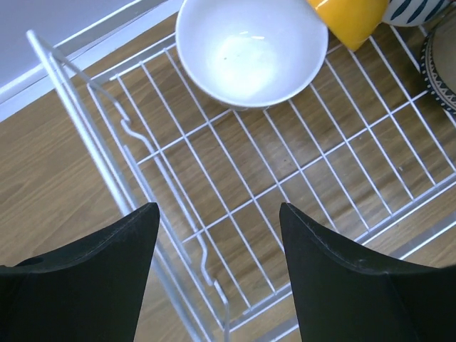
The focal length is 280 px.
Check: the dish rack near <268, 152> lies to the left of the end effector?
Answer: No.
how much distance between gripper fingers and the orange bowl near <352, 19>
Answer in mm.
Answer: Estimated at 183 millimeters.
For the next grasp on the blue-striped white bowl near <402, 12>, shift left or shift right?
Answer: Right!
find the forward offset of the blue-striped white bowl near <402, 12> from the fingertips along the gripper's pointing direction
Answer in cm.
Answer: Around 20.4 centimeters forward.
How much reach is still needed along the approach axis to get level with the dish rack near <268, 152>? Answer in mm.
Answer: Around 138 millimeters to go.
